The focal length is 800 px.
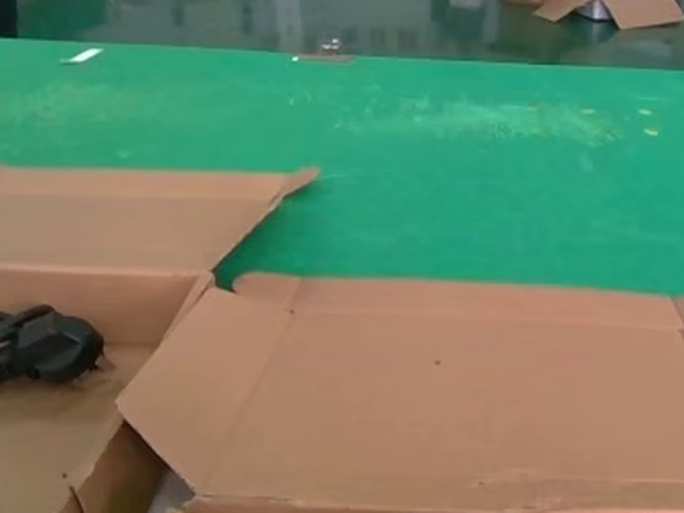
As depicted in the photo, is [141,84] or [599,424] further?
[141,84]

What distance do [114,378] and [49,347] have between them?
0.042 m

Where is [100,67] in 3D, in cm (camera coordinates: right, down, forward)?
(-27.5, -21.9, 97.1)

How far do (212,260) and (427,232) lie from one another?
0.165 metres

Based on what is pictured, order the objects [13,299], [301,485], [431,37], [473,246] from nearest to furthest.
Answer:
[301,485] → [13,299] → [473,246] → [431,37]

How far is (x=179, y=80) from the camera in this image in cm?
92.4

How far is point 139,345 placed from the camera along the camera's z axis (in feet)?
1.647

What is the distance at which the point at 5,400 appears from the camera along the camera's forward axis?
0.465 m

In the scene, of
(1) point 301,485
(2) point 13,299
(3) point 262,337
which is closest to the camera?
(1) point 301,485

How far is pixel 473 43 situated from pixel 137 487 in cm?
319.1

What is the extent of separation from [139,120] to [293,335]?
444 millimetres

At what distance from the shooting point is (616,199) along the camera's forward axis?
61.0cm

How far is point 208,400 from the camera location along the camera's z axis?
0.373 meters

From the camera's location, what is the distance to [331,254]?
0.564 m

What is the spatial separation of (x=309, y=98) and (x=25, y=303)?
0.430 metres

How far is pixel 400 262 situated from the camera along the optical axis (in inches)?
21.49

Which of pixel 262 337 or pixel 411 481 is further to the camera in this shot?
pixel 262 337

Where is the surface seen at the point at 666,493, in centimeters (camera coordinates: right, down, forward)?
(13.1, 9.7, 30.6)

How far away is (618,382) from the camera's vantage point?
0.386 metres

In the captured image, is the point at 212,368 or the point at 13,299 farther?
the point at 13,299

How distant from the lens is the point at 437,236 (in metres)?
0.575

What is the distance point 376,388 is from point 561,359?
10.0 centimetres

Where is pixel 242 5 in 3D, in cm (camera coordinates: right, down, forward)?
(-48.7, -126.5, 410.9)
